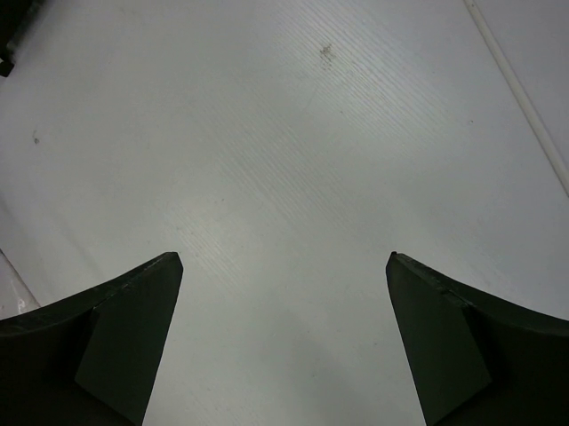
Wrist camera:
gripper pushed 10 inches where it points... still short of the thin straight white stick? No.
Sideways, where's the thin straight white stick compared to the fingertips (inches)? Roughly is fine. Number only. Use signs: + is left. -8
